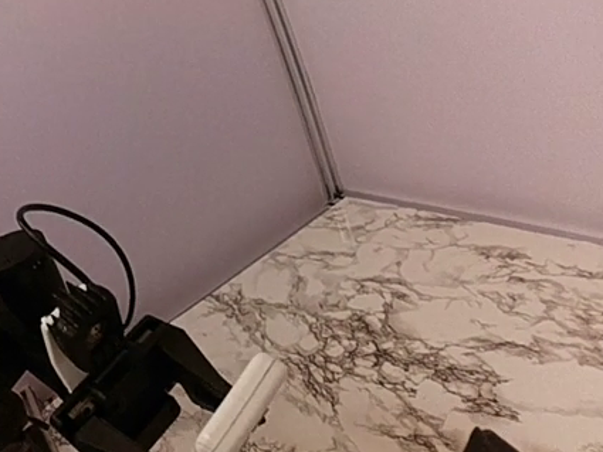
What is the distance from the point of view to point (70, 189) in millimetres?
717

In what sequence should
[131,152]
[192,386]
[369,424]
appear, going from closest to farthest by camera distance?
1. [192,386]
2. [369,424]
3. [131,152]

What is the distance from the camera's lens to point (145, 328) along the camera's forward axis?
0.310 meters

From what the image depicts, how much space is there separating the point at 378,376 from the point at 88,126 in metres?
0.572

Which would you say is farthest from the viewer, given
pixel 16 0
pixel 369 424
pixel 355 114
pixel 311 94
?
pixel 311 94

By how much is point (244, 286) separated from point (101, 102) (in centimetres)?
38.8

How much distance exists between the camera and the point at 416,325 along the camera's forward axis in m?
0.611

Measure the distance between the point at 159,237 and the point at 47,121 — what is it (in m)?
0.283

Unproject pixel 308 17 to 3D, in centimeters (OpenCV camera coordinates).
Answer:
(2.0, -39.8, 88.2)

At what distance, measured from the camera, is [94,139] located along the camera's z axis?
2.402 ft

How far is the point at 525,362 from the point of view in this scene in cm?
50.0

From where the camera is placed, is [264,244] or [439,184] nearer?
[439,184]

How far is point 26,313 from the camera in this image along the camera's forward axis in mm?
295

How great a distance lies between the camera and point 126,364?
0.283 meters

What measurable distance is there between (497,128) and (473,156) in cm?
7.4

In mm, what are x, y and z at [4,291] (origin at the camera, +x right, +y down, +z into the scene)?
(-198, 44, 284)

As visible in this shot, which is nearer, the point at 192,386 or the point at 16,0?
the point at 192,386

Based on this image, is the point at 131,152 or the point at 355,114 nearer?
the point at 131,152

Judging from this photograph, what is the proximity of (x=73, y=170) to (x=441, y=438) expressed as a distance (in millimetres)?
647

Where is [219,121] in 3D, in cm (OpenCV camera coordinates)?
(-15.1, -19.5, 88.5)

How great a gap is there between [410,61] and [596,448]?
2.055ft

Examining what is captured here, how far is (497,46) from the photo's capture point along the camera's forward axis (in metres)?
0.638

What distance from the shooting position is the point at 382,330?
622 millimetres
